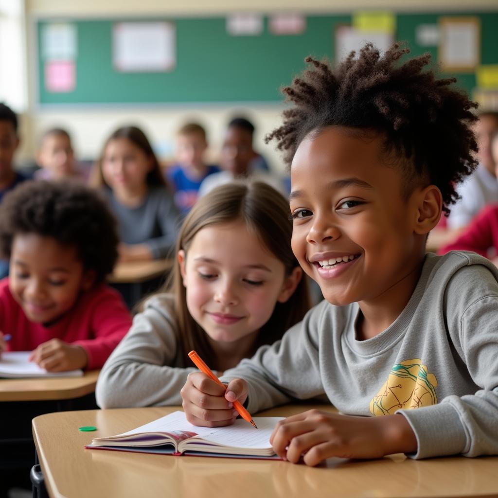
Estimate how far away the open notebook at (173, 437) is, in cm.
105.2
